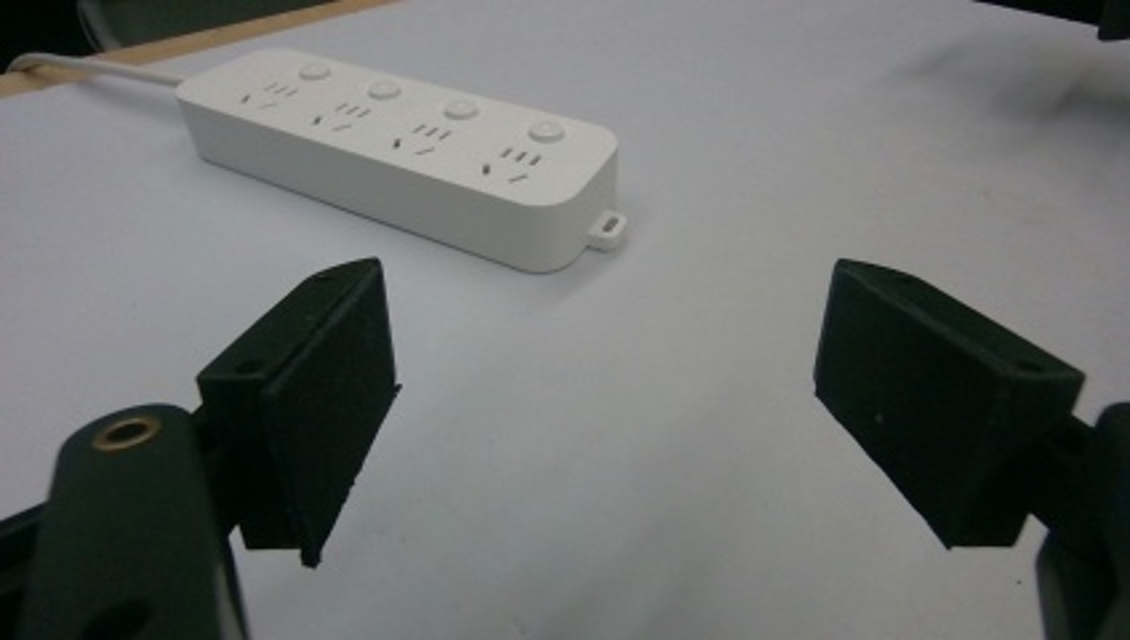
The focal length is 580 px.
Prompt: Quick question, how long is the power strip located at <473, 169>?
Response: about 0.199 m

